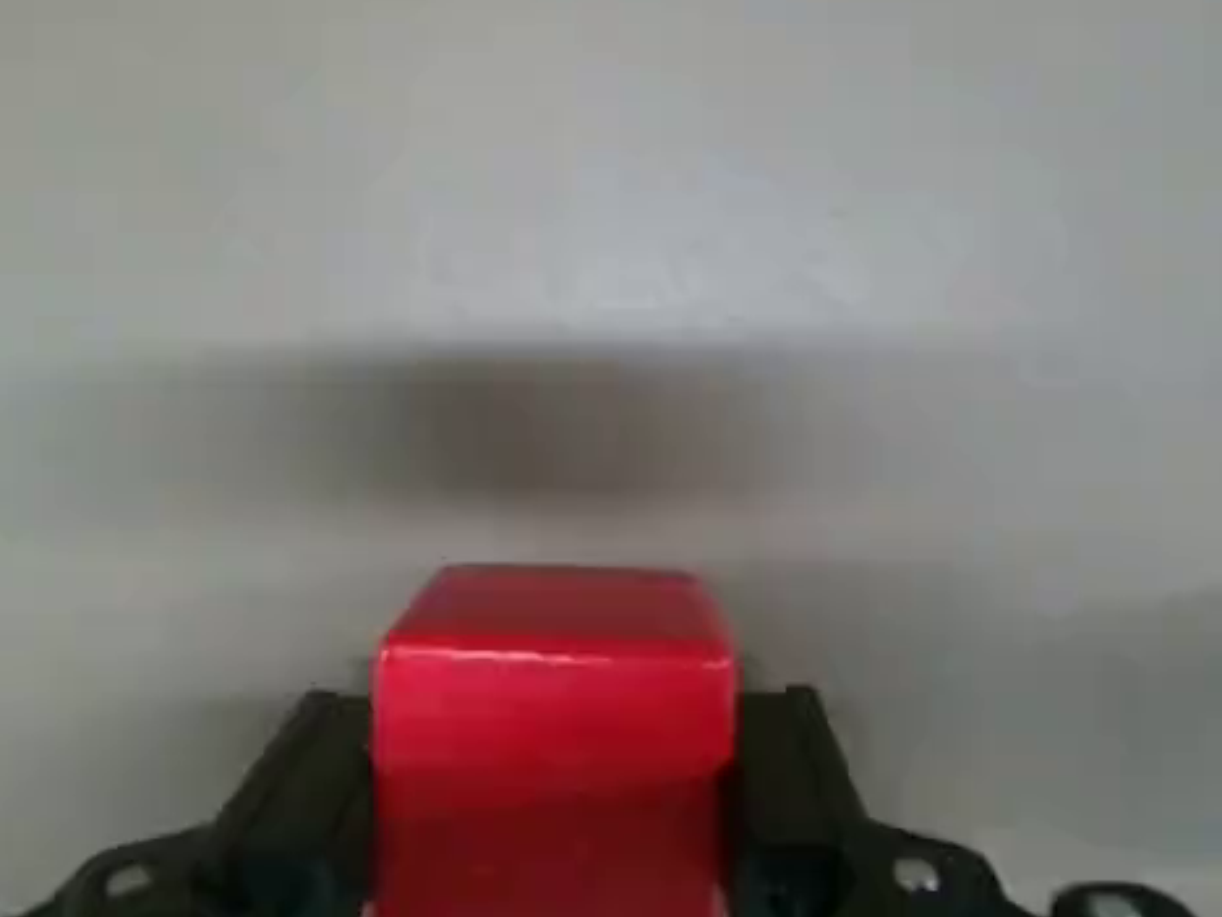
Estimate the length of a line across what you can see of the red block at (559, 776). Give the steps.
Physical size ≈ 4.2 cm
Endpoints: (375, 773), (719, 780)
Size in the image = √((719 − 375)² + (780 − 773)²) = 344 px
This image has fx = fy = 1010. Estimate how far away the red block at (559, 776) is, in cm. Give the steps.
Distance = focal length × physical size ÷ size in the image = 1010 × 4.2 ÷ 344 = 12.3 cm
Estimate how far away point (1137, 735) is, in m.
0.190
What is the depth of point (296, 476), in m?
0.183
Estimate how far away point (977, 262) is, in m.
0.185
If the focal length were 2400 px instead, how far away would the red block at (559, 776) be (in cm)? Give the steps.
Distance = focal length × physical size ÷ size in the image = 2400 × 4.2 ÷ 344 = 29.3 cm
